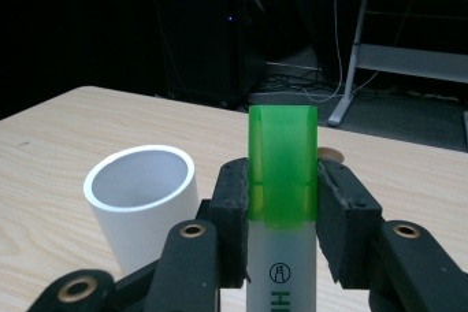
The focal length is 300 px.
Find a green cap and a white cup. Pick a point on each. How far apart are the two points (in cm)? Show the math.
Green cap: at (282, 123), depth ~ 9.0 cm
White cup: at (141, 195), depth ~ 29.1 cm
Difference in the image plane ~ 12.8 cm
Depth difference = 29.1 - 9.0 = 20.1 cm
Total distance = sqrt(difference in the image plane**2 + depth difference**2) = sqrt(12.8**2 + 20.1**2) = 23.8 cm
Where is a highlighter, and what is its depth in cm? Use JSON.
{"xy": [282, 179], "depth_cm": 9.0}
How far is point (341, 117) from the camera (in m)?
1.832
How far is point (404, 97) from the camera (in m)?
2.139
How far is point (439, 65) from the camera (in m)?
1.689
